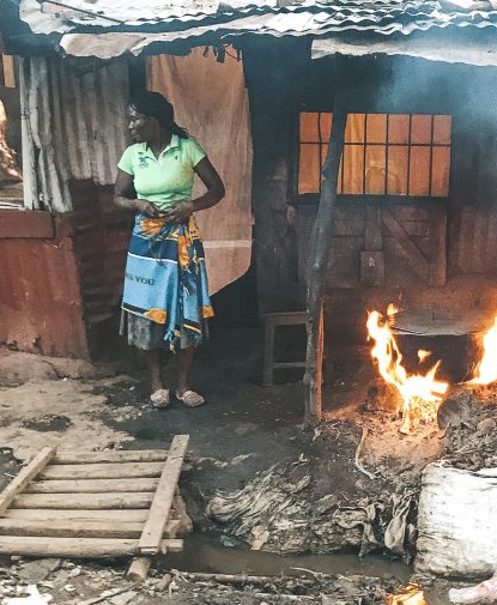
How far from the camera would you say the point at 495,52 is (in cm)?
624

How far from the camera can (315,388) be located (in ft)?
23.9

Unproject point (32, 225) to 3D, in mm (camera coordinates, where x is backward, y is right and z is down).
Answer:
(-8635, -2087, -754)

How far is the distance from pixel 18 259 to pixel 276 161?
2.75 metres

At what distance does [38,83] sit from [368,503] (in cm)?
478

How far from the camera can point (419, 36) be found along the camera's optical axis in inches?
251

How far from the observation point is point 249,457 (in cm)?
710

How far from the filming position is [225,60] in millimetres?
8257

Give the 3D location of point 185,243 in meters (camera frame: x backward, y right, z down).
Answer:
(-7.58, -0.54, -0.51)

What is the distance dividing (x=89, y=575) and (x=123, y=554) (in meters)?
0.25

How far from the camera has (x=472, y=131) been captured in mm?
8424

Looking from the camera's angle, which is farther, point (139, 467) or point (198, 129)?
point (198, 129)

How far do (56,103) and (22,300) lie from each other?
2.02 metres

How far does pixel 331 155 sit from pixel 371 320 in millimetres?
1834

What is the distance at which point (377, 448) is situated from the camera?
276 inches

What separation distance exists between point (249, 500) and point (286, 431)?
37.8 inches

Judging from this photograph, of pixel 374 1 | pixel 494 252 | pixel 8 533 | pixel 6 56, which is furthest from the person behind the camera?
pixel 6 56

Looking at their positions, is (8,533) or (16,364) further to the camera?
(16,364)

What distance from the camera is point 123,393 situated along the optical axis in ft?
27.6

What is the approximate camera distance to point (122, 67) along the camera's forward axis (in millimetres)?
8177

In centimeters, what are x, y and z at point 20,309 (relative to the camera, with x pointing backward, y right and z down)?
(-896, -227, 6)

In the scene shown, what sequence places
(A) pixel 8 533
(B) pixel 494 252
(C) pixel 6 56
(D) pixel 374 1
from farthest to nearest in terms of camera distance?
1. (C) pixel 6 56
2. (B) pixel 494 252
3. (D) pixel 374 1
4. (A) pixel 8 533
